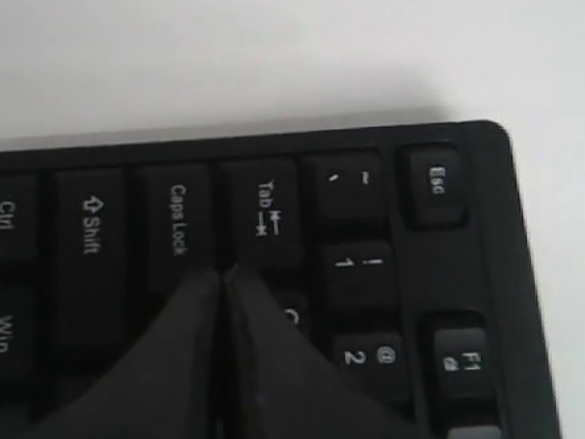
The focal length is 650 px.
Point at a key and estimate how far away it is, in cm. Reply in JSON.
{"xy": [0, 204], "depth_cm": 14.2}
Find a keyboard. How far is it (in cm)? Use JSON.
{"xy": [38, 259], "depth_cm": 13.9}
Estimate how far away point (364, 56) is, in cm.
17.3
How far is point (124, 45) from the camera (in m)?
0.17
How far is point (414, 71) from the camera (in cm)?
17.3
